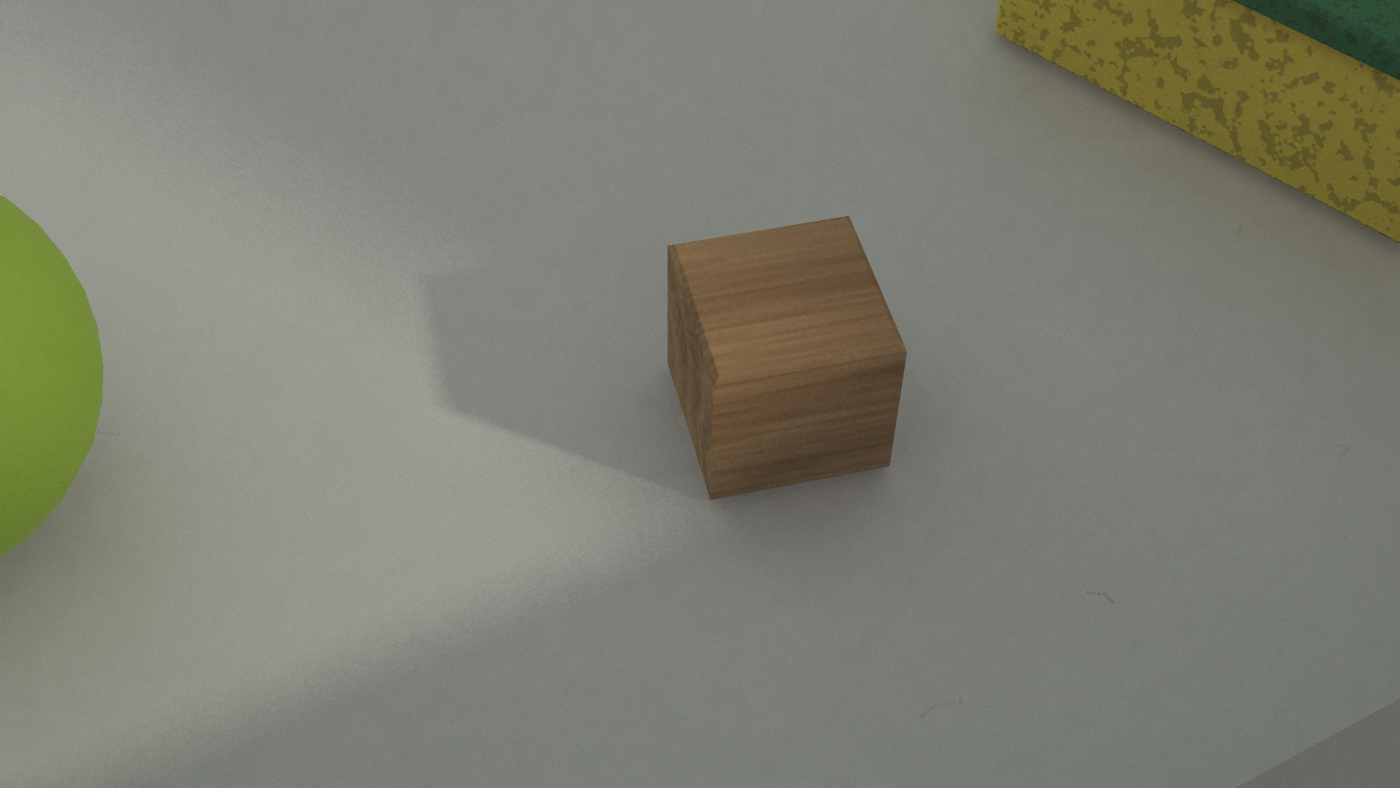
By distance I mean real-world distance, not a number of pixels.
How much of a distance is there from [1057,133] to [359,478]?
5.44 inches

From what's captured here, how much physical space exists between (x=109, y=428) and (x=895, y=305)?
0.12 metres

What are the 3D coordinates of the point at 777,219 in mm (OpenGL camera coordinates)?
(13, 29, -307)

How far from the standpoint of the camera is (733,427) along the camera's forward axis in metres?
0.26

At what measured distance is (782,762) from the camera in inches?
9.47

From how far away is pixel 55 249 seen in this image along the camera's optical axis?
0.25m

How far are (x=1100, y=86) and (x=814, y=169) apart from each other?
0.184 ft

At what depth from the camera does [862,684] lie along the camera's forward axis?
0.815ft

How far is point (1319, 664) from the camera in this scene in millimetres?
252

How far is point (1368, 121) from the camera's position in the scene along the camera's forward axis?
0.29m

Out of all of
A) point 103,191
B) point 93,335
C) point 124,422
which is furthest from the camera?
point 103,191

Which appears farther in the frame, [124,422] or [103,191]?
[103,191]

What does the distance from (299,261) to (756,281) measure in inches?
3.31

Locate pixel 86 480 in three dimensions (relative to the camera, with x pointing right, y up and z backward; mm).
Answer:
(-91, -13, -269)

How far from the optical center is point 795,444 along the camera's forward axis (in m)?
0.26

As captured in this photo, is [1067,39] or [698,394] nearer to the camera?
[698,394]

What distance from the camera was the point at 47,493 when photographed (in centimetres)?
24.2

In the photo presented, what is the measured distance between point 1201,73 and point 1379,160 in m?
0.03

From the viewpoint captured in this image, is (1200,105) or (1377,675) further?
(1200,105)

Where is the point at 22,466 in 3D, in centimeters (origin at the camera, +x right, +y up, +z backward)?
(-8.7, -0.9, -23.3)

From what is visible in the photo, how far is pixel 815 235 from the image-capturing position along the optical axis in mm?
265

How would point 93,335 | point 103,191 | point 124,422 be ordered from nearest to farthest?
point 93,335, point 124,422, point 103,191

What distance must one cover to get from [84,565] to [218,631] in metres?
0.02
